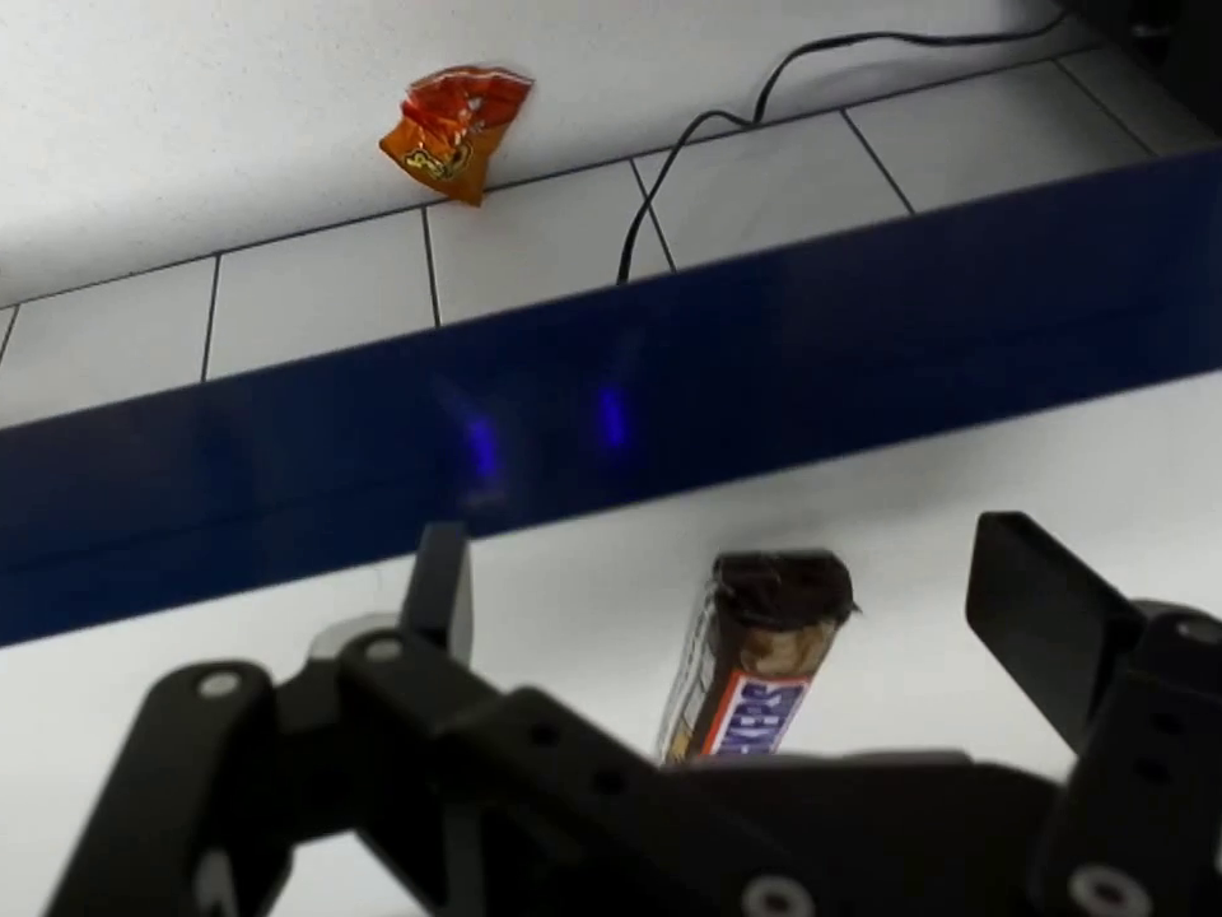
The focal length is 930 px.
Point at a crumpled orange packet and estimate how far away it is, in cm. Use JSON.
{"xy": [460, 133], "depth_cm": 80.0}
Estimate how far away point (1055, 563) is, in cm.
13.4
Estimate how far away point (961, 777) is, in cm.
9.1
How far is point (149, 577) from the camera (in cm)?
21.2
